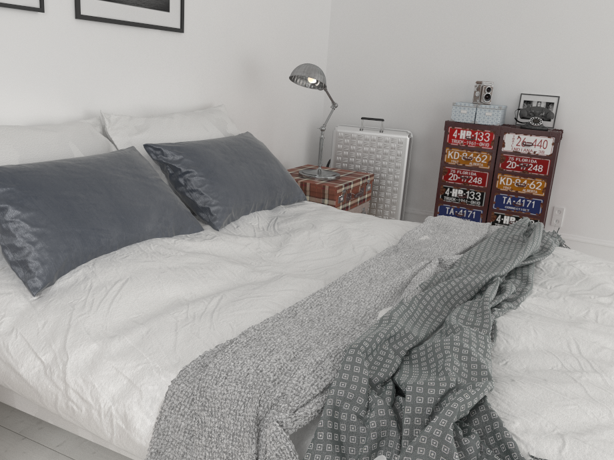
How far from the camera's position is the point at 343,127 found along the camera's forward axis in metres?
4.48

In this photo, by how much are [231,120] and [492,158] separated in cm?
188

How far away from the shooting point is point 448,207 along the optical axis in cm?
429

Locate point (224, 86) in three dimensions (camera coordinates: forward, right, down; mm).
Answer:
(3538, -493, -860)

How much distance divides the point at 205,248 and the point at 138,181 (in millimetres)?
348

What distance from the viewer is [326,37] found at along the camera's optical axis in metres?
4.67

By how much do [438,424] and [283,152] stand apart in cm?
343

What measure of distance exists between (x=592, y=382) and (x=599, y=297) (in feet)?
2.33

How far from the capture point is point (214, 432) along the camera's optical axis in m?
1.27

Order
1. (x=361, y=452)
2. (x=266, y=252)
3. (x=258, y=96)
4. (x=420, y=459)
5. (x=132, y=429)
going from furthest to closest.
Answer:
(x=258, y=96), (x=266, y=252), (x=132, y=429), (x=361, y=452), (x=420, y=459)

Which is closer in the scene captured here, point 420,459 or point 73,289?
point 420,459

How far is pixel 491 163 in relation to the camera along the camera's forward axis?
161 inches

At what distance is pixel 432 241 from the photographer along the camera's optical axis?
2436mm

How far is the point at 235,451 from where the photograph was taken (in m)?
1.22

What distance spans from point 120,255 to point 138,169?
0.44 meters

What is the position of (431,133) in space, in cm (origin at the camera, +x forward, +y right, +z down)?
(451, 95, -73)

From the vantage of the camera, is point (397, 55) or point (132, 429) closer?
point (132, 429)

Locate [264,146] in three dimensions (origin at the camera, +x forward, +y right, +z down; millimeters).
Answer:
(3067, -220, -434)

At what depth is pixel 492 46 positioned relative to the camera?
4.20 metres

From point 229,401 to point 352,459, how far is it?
0.93ft

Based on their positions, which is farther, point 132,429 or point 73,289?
point 73,289

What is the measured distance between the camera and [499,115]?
4.02 meters

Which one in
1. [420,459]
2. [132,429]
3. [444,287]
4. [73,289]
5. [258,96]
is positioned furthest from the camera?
[258,96]
